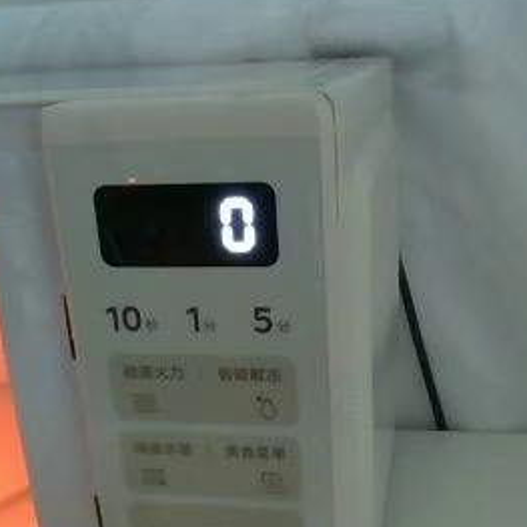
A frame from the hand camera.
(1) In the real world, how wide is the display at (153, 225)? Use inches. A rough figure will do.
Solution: 1
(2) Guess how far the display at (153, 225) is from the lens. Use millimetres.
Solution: 223
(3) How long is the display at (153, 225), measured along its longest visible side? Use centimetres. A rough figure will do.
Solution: 5
